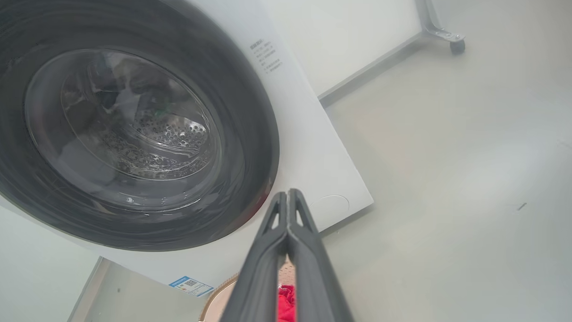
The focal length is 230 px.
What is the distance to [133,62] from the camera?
32.4cm

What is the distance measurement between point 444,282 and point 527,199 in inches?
7.64

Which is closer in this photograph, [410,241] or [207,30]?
[207,30]

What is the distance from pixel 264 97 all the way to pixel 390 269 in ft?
1.380

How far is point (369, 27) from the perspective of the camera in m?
0.903

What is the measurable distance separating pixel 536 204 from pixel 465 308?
20.1 cm

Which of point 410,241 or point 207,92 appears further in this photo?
point 410,241

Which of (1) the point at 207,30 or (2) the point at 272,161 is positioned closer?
(1) the point at 207,30

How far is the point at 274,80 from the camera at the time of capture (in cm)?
35.6

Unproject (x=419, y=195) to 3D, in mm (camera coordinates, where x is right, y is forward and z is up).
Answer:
(301, 519, -77)

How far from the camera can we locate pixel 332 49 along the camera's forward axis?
91.8 cm

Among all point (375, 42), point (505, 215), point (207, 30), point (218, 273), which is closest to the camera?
point (207, 30)

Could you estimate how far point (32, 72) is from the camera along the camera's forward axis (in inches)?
11.20

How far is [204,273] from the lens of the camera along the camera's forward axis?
23.46 inches

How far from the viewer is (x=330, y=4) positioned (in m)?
0.835

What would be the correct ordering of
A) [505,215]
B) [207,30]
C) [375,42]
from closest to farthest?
[207,30]
[505,215]
[375,42]

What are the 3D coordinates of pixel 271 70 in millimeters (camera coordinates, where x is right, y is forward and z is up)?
(-21, 348, 131)

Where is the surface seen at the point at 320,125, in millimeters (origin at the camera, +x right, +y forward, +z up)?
(61, 416, 62)

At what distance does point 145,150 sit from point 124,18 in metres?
0.224

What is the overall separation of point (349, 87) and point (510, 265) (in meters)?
0.841

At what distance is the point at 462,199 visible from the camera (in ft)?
1.460

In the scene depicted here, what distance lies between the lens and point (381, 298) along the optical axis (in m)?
0.443

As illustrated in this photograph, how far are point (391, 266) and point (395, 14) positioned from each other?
903 mm
